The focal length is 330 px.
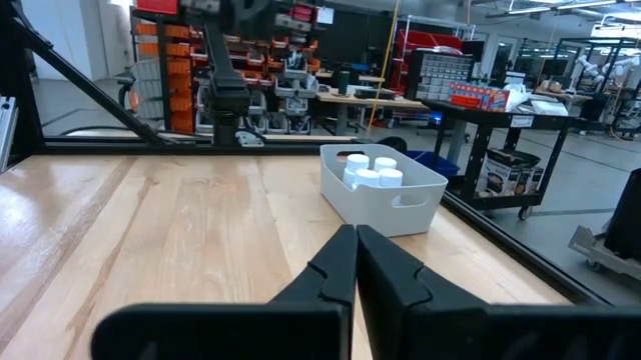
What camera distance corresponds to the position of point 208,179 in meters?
0.588

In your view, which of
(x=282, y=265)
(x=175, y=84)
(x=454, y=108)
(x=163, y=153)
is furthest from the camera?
(x=175, y=84)

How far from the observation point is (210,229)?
1.431 feet

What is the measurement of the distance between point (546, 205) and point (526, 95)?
4.255 feet

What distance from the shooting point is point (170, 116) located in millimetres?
2867

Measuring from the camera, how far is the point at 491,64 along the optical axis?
5.022 m

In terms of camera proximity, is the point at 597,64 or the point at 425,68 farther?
the point at 597,64

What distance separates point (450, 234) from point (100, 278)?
0.462m

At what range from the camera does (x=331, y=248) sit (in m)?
0.083

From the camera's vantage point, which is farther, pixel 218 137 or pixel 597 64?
pixel 597 64

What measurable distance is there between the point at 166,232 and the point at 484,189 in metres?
2.863

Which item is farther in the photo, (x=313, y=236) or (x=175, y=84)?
(x=175, y=84)

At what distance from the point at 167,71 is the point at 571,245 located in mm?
3386

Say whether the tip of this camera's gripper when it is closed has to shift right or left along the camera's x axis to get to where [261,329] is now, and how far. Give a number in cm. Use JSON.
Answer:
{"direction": "left", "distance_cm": 1.7}

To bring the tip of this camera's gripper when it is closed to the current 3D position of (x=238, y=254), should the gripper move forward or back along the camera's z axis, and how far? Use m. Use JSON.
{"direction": "forward", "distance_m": 0.284}

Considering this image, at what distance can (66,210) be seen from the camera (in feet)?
1.435

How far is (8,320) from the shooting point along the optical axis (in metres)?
0.272

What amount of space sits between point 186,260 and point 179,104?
282.1 centimetres

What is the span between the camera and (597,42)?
473.0cm

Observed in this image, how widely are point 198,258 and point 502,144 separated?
3.252 metres

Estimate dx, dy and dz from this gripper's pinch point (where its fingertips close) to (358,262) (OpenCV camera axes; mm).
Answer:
(0, 2, -26)

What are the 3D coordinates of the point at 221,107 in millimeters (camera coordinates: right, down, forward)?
(-208, -164, 682)

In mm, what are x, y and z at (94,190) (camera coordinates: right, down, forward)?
(-354, 11, 498)

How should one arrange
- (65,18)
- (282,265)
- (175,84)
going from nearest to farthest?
(282,265) < (175,84) < (65,18)

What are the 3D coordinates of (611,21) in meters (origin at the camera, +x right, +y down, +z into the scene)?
(4.382, -2.431, 4.728)

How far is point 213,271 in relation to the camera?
14.16 inches

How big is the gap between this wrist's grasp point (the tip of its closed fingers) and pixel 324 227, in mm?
369
